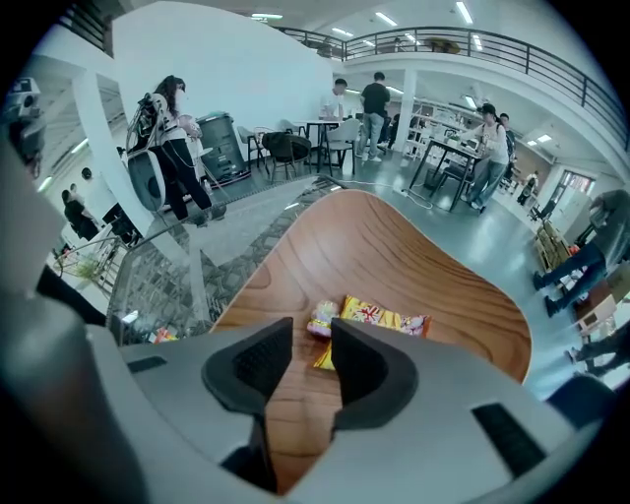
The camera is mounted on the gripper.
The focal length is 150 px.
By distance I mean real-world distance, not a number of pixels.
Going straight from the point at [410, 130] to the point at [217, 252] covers 497.7 cm.
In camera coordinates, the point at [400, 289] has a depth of 15.6 cm.
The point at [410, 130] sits 290.2 cm from the camera.
